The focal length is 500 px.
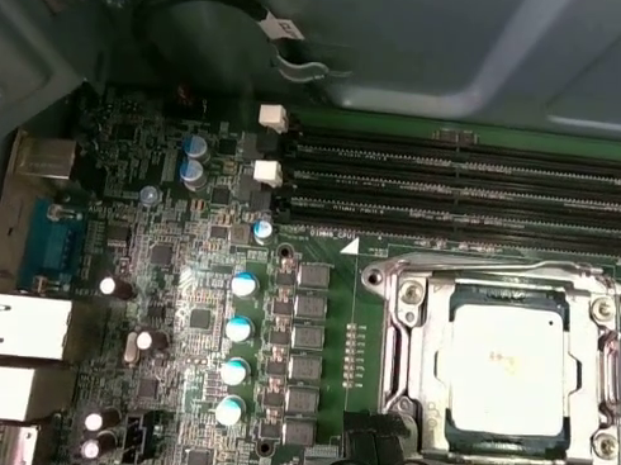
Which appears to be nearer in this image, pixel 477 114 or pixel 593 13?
pixel 593 13

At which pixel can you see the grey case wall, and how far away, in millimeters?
[444, 18], 141 millimeters

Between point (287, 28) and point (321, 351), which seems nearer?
point (287, 28)

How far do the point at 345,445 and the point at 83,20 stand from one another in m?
0.132

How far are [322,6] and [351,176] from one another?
0.061m

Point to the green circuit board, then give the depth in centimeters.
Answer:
[190, 284], 17.6 centimeters

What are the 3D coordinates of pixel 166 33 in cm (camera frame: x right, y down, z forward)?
(-4.3, -6.0, 15.5)

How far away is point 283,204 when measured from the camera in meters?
0.168

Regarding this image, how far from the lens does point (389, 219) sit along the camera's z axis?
0.180m

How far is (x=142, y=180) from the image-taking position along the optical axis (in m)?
0.184

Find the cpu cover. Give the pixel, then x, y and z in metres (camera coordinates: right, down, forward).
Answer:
(606, 374), at (0.102, 0.049, 0.165)

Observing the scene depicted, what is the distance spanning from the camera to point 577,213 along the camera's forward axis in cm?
18.1

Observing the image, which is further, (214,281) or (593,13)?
(214,281)

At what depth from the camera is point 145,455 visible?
0.523 feet

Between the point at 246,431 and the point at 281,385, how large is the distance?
0.061 feet

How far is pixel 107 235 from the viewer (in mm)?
179

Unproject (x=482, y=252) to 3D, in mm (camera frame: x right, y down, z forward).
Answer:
(62, 7, 179)

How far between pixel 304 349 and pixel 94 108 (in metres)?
0.116

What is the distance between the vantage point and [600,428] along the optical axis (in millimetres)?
161

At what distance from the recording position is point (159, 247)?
0.178m
